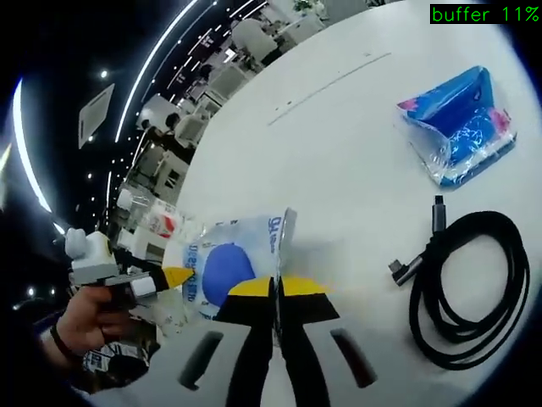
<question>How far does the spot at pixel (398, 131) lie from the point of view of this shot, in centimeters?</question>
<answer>13.9</answer>
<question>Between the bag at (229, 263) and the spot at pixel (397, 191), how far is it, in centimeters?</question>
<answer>16.3</answer>
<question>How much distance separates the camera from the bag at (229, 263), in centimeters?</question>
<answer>15.7</answer>
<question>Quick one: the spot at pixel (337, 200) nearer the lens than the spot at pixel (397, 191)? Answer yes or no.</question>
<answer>no</answer>
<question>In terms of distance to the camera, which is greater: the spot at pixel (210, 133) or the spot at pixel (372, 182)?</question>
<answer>spot at pixel (210, 133)</answer>
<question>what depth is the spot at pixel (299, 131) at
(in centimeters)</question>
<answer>25.5</answer>
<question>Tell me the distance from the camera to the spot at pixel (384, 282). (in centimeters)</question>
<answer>10.1</answer>
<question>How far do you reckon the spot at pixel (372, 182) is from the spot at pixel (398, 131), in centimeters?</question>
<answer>6.6</answer>
